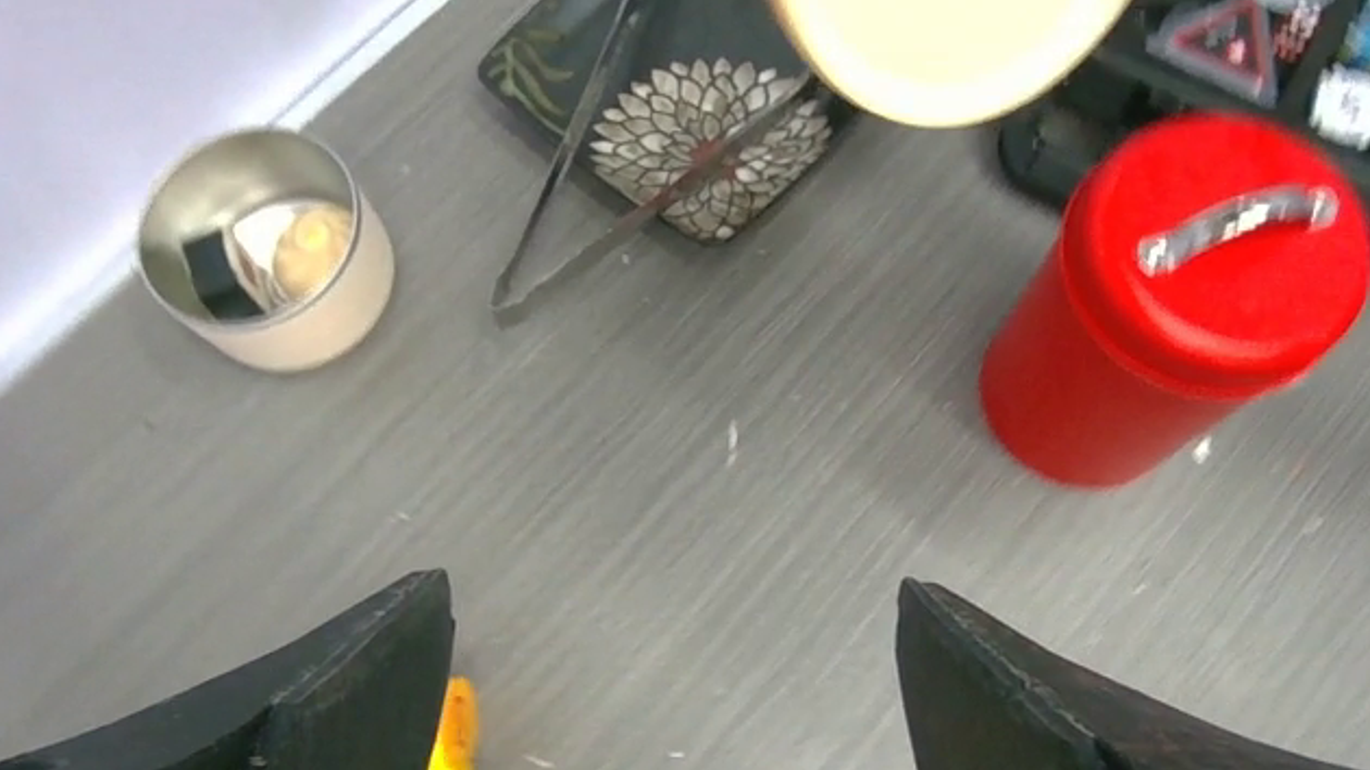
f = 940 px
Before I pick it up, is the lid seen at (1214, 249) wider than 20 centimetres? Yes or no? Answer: no
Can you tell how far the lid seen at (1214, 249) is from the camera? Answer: roughly 33.5 centimetres
